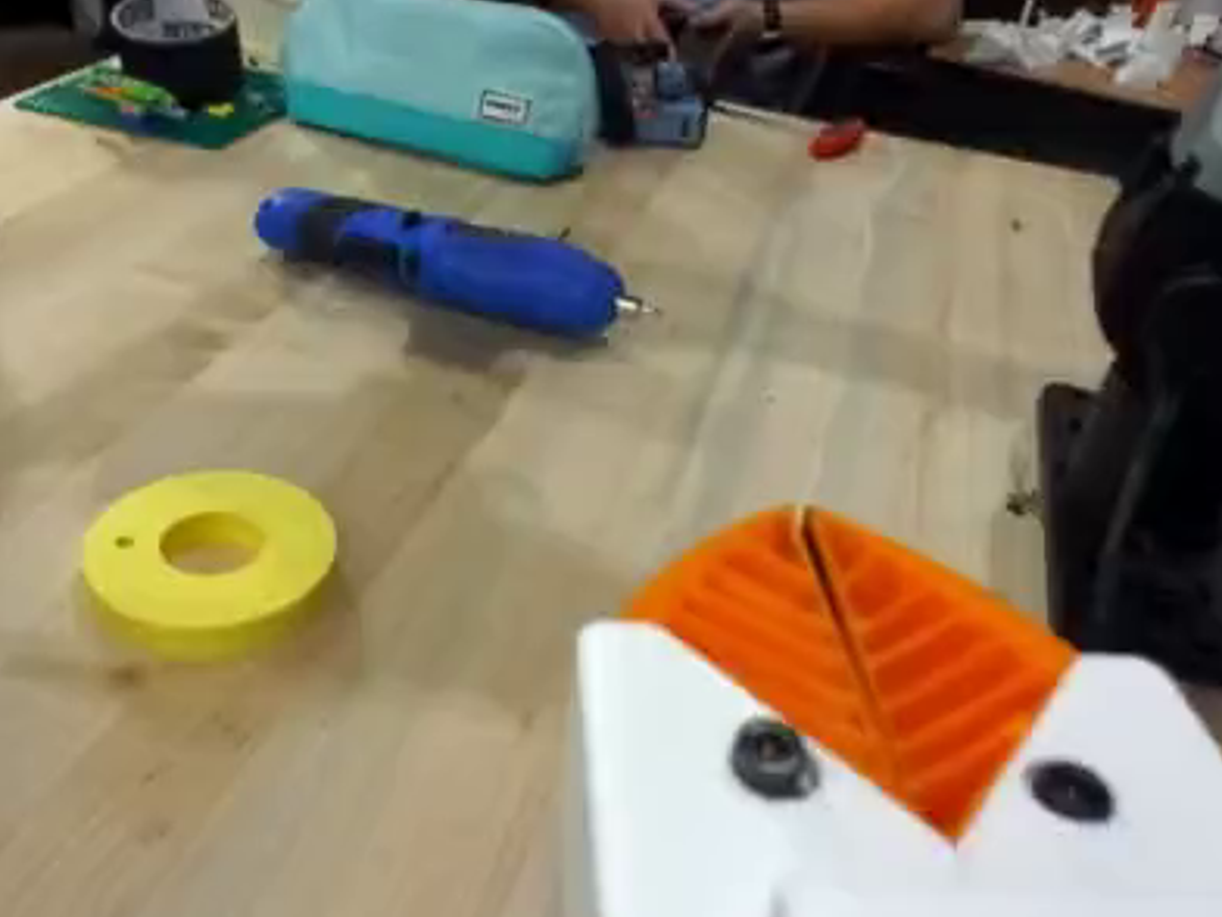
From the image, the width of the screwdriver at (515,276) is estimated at 4.3 centimeters.
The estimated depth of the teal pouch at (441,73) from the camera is 76.2 centimeters.
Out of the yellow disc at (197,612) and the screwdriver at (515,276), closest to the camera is the yellow disc.
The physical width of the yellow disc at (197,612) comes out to 8.5 centimeters.
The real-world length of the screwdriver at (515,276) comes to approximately 22.3 centimeters.
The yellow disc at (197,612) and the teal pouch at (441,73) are 50.0 centimeters apart.
